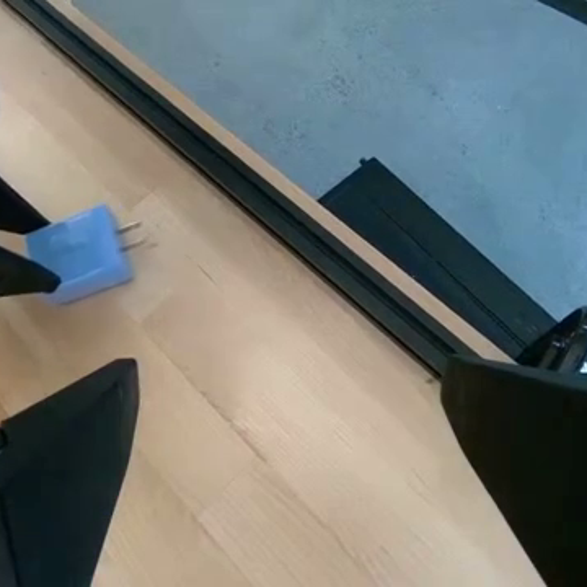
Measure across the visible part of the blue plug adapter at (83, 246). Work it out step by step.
True size ≈ 4.9 cm
Edges: (72, 217), (100, 288)
Size in pixels = √((100 - 72)² + (288 - 217)²) = 76 px
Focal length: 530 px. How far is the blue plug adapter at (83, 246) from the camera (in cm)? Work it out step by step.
Depth = focal length · true size / size in pixels = 530 · 4.9 / 76 = 34.2 cm
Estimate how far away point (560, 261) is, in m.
1.159
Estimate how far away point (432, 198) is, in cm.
125.5
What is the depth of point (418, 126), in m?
1.332
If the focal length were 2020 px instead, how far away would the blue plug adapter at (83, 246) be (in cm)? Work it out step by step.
Depth = focal length · true size / size in pixels = 2020 · 4.9 / 76 = 130.2 cm
